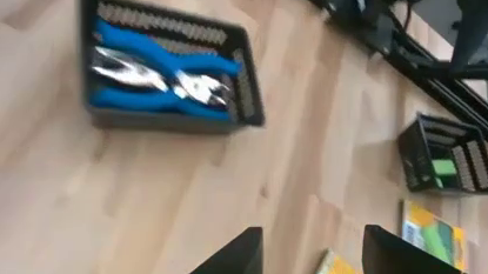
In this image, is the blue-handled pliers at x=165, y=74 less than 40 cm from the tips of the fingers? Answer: yes
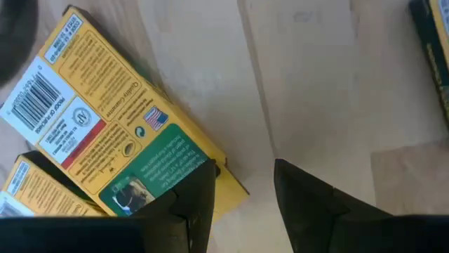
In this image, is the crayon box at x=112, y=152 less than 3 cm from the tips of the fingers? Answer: no
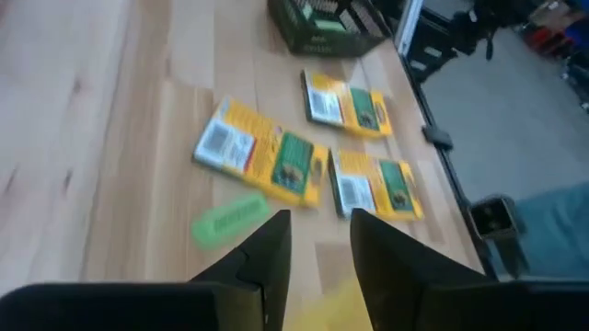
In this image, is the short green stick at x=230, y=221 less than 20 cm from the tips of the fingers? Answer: yes
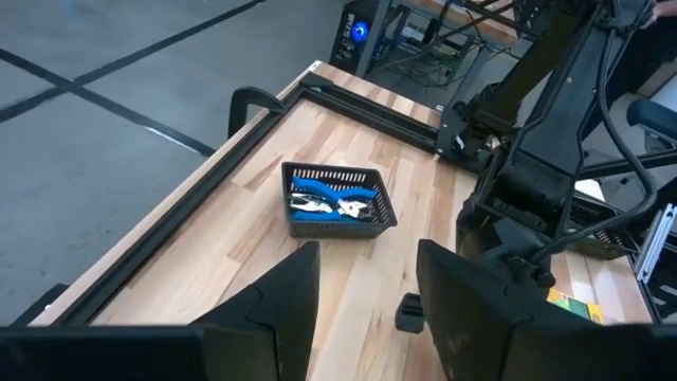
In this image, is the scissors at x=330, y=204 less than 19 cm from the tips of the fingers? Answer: no
